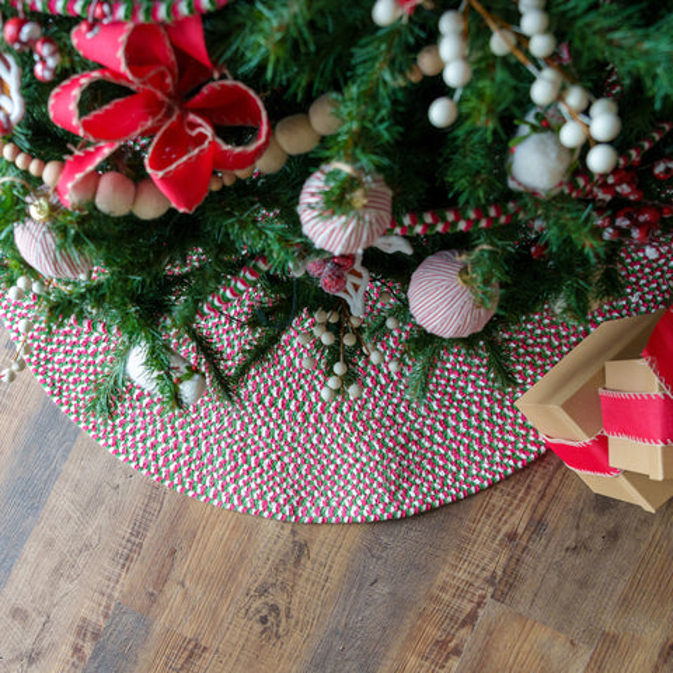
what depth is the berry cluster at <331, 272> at Its depth is about 1314 millimeters.
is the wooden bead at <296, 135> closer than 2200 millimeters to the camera yep
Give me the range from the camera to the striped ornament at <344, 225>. I'd estimate 1050 millimeters.
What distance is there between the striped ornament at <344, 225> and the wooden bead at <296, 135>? Approximately 105 millimeters.
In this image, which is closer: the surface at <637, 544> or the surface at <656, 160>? It looks like the surface at <656, 160> is nearer.
